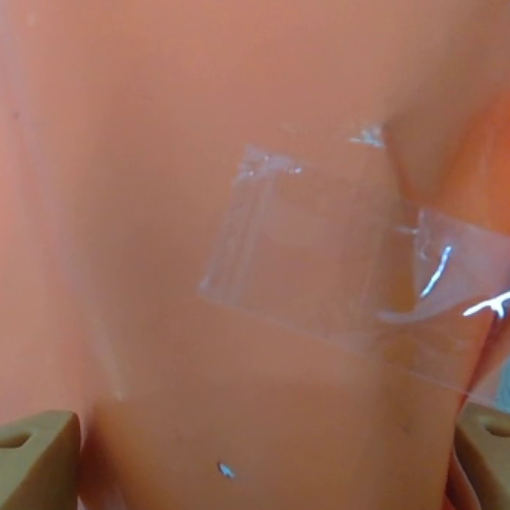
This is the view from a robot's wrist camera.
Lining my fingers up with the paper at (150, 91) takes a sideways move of 0.016 m left.
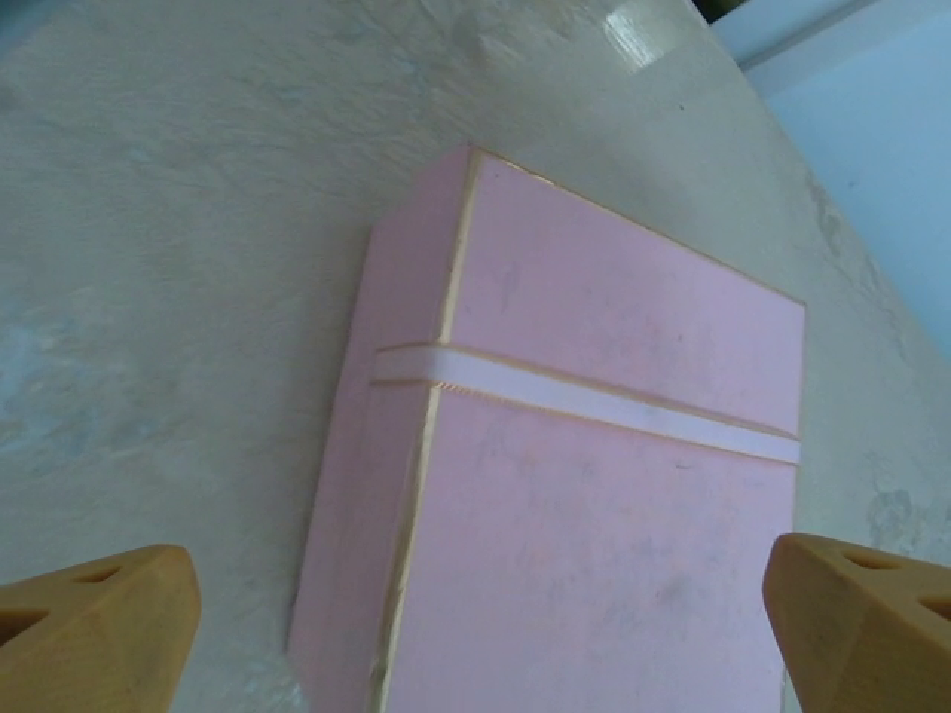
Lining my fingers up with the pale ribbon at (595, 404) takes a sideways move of 0.032 m right.
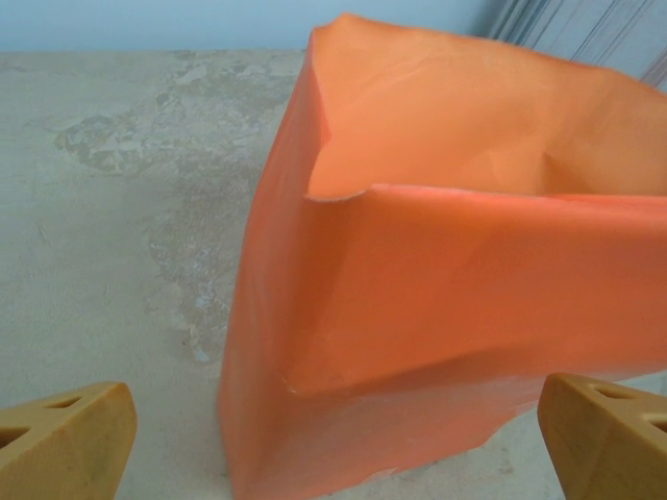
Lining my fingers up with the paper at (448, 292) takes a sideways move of 0.025 m right.
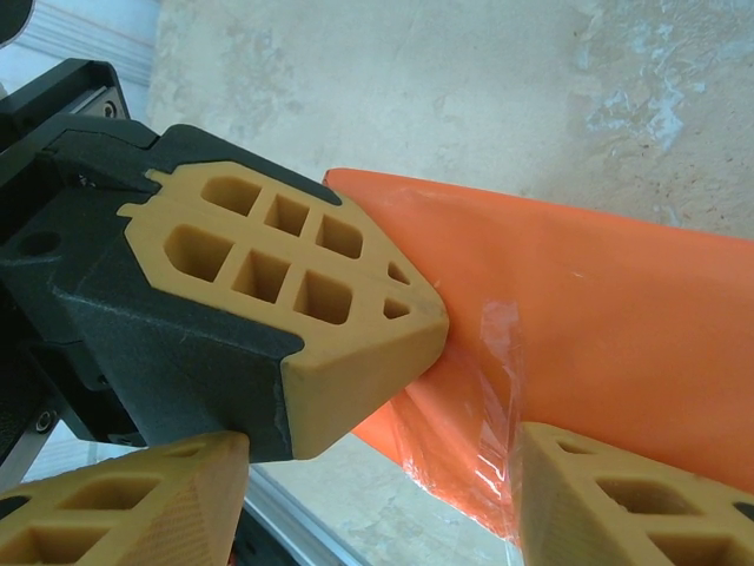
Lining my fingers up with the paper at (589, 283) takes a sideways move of 0.039 m right.
